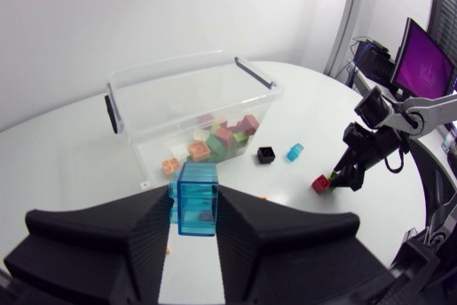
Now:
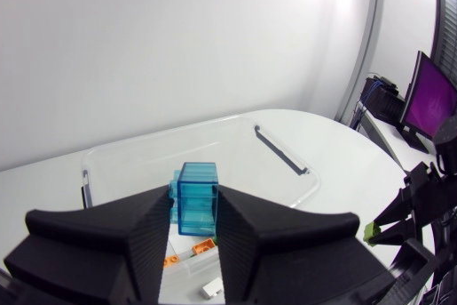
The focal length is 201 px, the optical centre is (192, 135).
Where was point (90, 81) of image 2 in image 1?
[104, 35]
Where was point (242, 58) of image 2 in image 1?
[232, 14]
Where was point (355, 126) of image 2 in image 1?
[350, 85]
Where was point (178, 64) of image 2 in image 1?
[176, 19]
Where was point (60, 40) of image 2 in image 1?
[79, 3]
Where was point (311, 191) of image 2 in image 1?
[275, 93]
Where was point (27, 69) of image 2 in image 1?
[50, 28]
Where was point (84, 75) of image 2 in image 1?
[99, 30]
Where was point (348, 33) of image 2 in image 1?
out of view
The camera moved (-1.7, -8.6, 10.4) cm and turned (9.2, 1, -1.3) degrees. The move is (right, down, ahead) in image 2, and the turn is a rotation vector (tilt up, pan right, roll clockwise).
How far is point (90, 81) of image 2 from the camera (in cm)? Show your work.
In image 1: (104, 35)
Lens distortion: too large to triangulate
Estimated depth: about 42.1 cm
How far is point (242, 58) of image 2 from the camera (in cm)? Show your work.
In image 1: (232, 14)
Lens distortion: too large to triangulate
Estimated depth: about 59.7 cm
